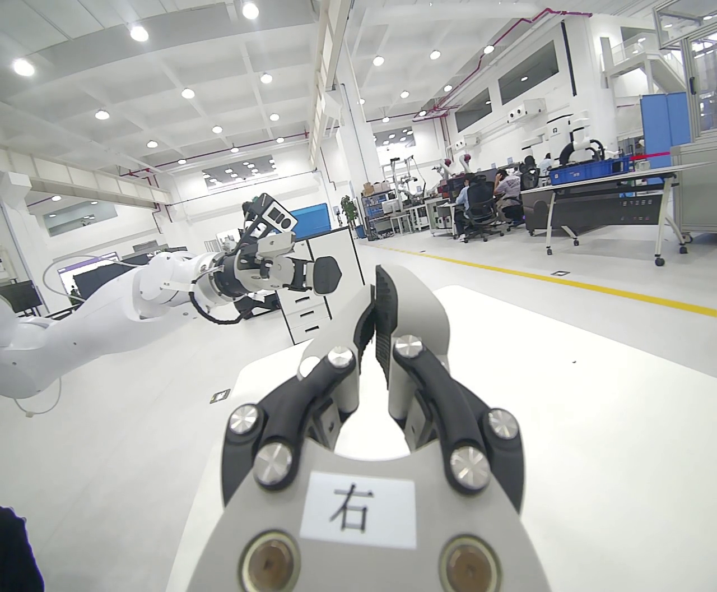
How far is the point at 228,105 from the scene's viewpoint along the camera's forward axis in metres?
4.925

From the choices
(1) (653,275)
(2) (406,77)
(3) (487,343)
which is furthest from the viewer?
(2) (406,77)

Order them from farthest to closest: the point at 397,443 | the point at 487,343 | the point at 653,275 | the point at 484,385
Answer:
1. the point at 653,275
2. the point at 487,343
3. the point at 484,385
4. the point at 397,443

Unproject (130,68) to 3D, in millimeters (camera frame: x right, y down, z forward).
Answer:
(-3279, -2997, 3285)

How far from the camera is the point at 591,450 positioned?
0.236 meters

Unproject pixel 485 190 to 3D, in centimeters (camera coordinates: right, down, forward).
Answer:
(214.4, -163.1, 469.3)

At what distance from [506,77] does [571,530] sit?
8.276 meters

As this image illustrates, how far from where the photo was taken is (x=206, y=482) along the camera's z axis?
1.126ft

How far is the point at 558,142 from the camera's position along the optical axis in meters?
3.494

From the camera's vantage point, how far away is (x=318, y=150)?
613.0 centimetres

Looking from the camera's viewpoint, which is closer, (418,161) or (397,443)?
(397,443)

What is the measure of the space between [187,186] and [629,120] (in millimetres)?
9854

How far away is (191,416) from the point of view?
2.000 metres

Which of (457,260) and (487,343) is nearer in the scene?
(487,343)

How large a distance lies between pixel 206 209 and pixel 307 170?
271.3 centimetres

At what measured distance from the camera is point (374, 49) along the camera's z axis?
172.49 inches

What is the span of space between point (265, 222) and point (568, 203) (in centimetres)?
352.0

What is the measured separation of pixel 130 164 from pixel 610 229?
29.567ft

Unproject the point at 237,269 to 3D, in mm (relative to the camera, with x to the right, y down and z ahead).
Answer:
(-179, -20, 371)

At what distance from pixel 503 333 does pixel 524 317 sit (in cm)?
6.8

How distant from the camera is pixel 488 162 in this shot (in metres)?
6.609

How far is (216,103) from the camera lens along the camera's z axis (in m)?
4.761
